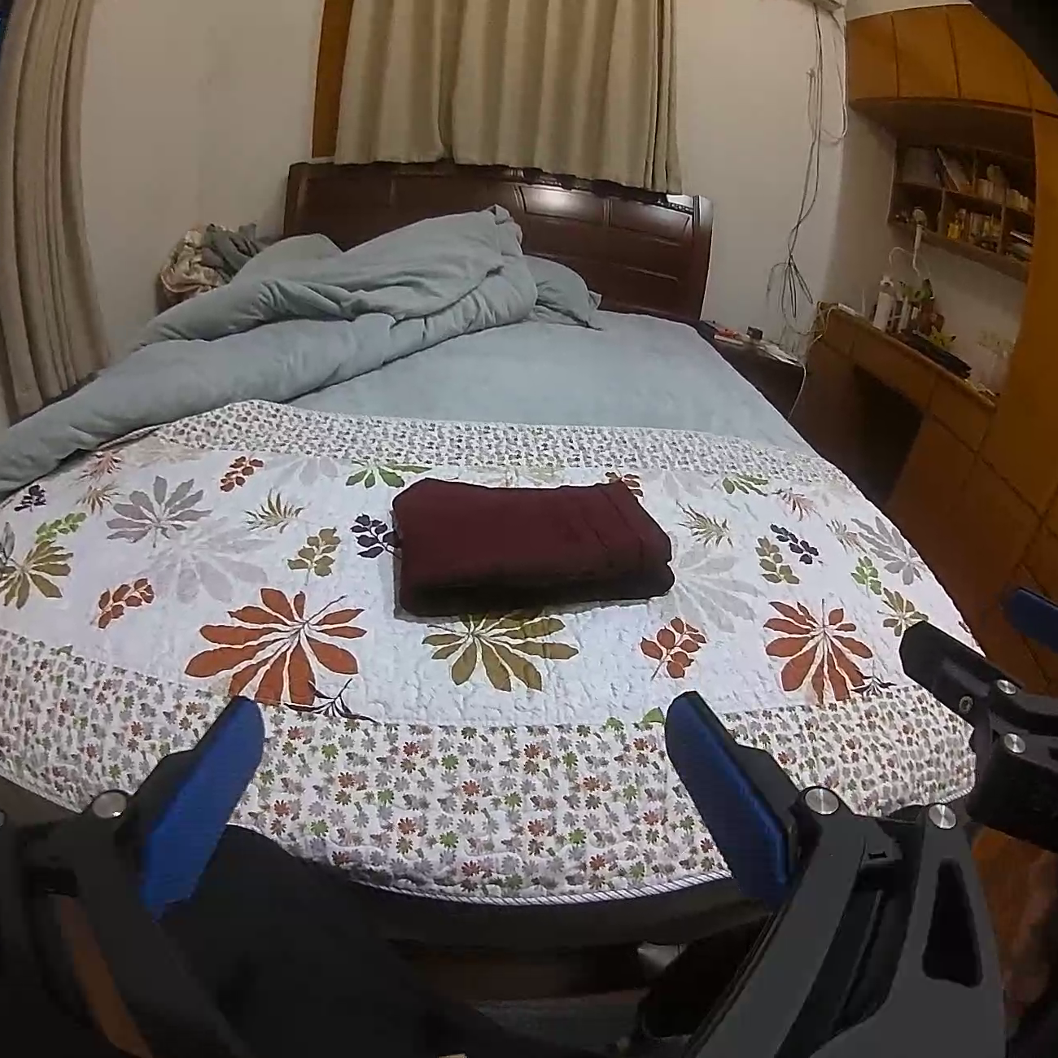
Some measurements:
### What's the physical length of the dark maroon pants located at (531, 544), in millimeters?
320 millimeters

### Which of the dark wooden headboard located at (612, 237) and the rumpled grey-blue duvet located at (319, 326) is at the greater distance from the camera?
the dark wooden headboard

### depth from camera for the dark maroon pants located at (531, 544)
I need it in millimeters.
552 millimeters

